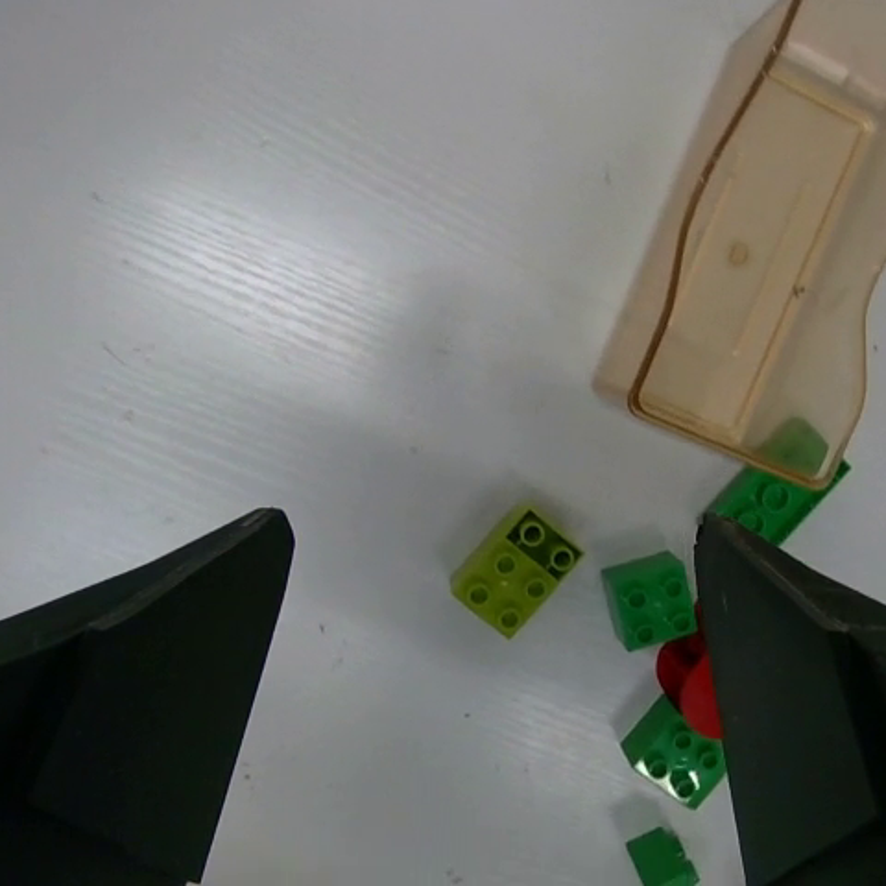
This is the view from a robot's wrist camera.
Prompt: Which direction, as seen by the camera, would carry the green brick seen at (683, 761) toward the green lego seen at (523, 558) rather than away from it: left or right?
Response: left

Prompt: Sweeping the green brick seen at (683, 761) closer to the green lego seen at (523, 558): fingers go on which side of the green brick seen at (683, 761), right or left, in the camera view?
Response: right

